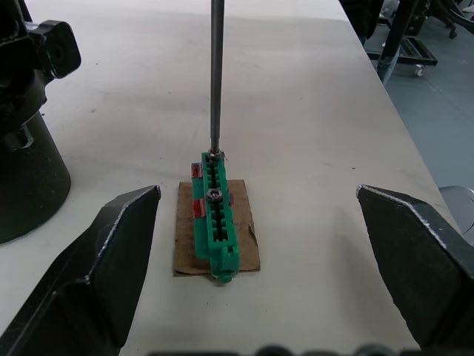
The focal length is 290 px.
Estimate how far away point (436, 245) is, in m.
0.062
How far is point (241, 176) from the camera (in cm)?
12.1
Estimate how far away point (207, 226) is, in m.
0.093
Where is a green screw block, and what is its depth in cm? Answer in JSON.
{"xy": [216, 246], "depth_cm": 8.2}
